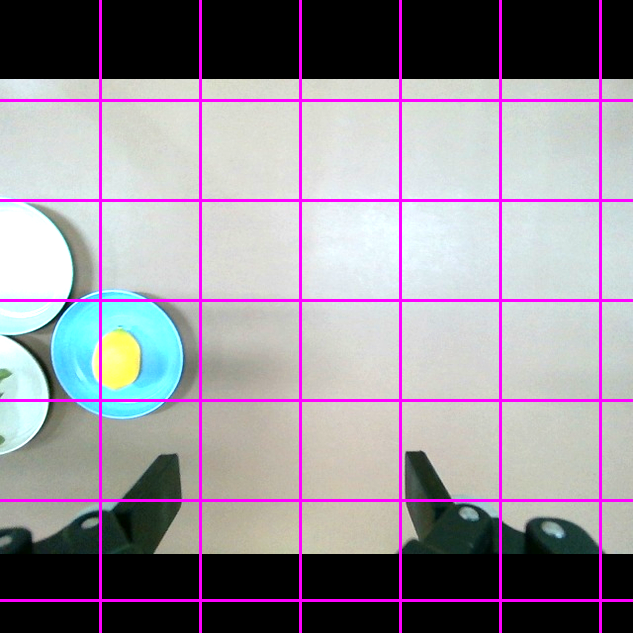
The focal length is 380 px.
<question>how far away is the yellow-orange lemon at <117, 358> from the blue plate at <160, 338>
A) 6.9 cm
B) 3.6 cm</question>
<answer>A</answer>
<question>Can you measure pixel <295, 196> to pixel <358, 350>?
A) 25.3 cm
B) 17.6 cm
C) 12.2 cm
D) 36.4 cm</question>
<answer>A</answer>
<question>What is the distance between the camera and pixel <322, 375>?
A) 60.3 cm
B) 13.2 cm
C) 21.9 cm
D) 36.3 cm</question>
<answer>A</answer>
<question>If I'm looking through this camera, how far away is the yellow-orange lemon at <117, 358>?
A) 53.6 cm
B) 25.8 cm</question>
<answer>A</answer>
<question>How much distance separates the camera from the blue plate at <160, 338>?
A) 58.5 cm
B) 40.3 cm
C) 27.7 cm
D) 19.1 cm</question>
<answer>A</answer>
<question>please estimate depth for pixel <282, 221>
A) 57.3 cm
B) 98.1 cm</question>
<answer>A</answer>
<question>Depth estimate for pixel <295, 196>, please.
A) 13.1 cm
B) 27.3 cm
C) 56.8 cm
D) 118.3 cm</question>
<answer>C</answer>
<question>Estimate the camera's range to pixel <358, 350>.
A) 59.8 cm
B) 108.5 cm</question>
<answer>A</answer>
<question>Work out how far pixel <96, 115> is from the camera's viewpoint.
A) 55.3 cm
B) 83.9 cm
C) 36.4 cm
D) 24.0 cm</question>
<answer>A</answer>
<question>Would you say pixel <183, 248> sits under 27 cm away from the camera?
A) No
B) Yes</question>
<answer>A</answer>
